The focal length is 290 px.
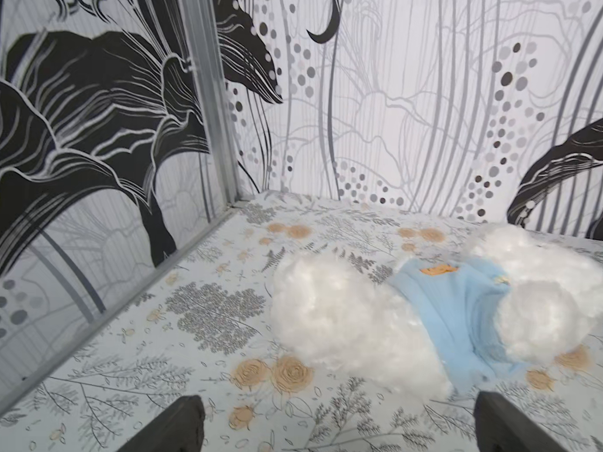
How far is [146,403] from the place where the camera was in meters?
0.264

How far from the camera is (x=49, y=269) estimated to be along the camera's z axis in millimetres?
363

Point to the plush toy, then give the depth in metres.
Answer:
[431,311], 0.215 metres

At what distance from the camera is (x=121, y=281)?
1.479ft

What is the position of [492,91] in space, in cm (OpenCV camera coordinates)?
(28.3, -18.5, 41.4)

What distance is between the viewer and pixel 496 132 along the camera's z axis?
432 mm

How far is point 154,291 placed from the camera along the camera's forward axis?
375mm

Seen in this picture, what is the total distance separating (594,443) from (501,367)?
10.1cm

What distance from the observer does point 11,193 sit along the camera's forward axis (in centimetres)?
32.9

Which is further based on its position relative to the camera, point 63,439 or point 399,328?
point 63,439

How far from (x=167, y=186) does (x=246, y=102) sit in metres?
0.204

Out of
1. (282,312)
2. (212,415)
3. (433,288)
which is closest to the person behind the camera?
(282,312)

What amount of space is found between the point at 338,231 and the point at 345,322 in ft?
0.956

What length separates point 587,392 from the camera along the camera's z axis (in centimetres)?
23.4

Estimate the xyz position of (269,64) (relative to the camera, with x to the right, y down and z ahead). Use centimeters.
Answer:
(-5.0, -25.8, 52.5)

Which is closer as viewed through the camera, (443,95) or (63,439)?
(63,439)

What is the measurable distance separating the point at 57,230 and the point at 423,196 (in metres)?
0.521

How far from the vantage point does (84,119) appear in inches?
15.28
